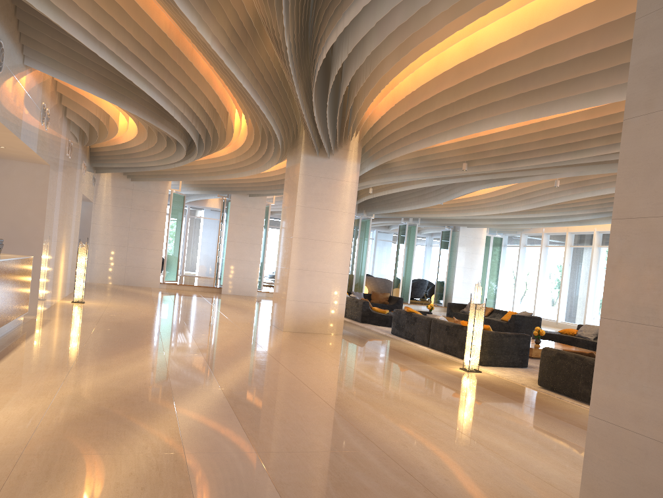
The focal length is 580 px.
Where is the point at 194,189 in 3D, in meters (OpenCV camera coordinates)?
(-4.97, -2.15, 21.60)

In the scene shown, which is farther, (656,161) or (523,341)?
(523,341)

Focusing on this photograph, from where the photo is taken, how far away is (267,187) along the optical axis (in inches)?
742

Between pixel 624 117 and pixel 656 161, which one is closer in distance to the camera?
pixel 656 161

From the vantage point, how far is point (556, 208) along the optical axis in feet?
53.9

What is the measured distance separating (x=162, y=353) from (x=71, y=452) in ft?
13.2

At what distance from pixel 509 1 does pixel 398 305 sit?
1389 cm

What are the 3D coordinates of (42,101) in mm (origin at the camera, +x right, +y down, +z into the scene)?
(-4346, -2214, 9113)

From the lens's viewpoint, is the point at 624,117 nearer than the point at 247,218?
Yes

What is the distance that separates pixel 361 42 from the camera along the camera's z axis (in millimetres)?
6765

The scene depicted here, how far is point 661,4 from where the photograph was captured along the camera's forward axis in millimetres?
3494

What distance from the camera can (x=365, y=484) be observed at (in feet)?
12.2

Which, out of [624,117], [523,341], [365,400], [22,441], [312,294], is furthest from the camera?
[312,294]

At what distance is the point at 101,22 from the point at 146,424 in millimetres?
4291

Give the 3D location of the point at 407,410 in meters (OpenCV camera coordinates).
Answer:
(0.79, 1.66, 5.91)

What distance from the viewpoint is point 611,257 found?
3603 millimetres

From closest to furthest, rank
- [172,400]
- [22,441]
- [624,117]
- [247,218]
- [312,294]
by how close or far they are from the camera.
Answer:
[624,117], [22,441], [172,400], [312,294], [247,218]

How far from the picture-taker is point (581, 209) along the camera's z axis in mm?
15550

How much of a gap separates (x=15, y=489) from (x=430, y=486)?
2.49m

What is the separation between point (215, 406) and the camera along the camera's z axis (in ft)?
17.6

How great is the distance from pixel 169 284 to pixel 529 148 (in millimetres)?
14189

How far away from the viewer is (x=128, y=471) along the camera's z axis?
142 inches

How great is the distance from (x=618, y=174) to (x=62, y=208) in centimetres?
1128
